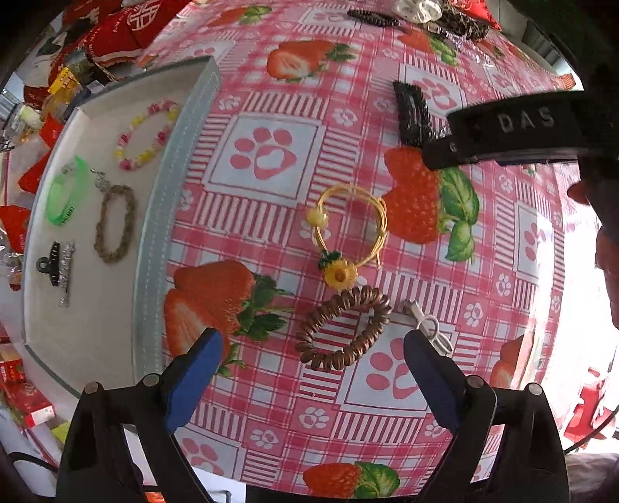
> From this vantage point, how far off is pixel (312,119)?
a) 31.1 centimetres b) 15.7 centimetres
b
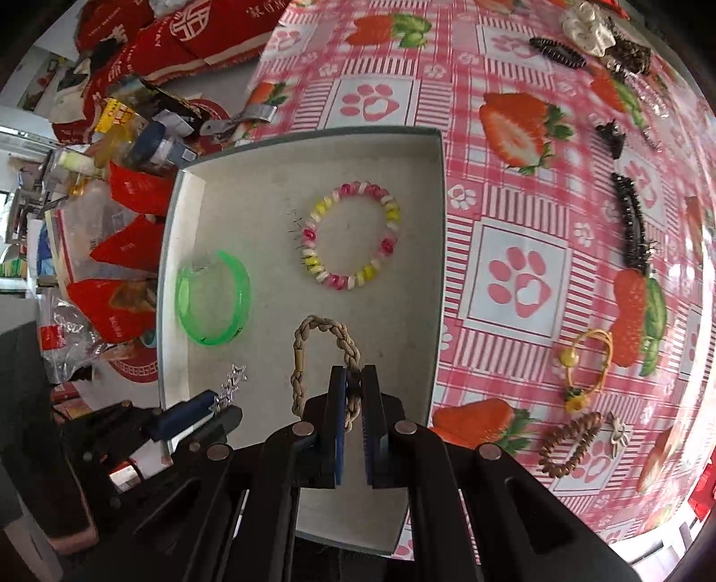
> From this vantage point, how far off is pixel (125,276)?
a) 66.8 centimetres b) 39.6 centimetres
b
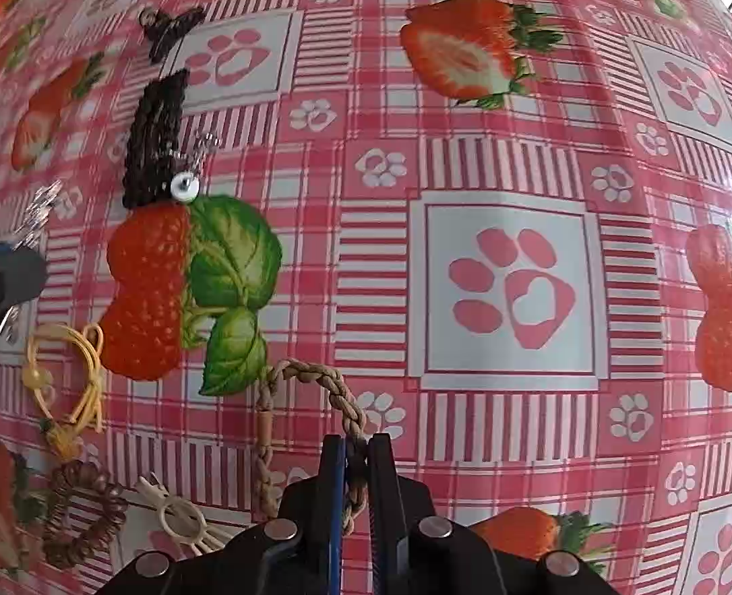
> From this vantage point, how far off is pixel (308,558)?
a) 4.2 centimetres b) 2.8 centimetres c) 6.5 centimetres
c
